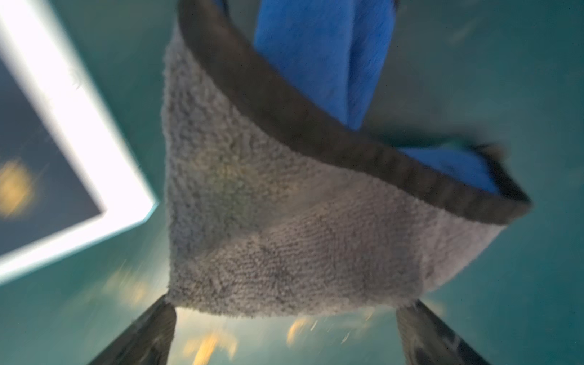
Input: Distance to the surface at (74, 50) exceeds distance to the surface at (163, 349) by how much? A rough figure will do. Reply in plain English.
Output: Around 6 centimeters deeper.
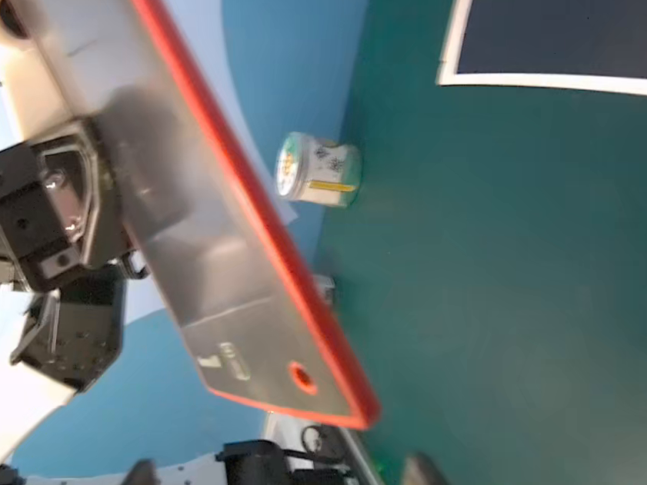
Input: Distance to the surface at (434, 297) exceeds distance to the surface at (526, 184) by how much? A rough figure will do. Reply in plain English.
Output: Around 8 centimeters deeper.
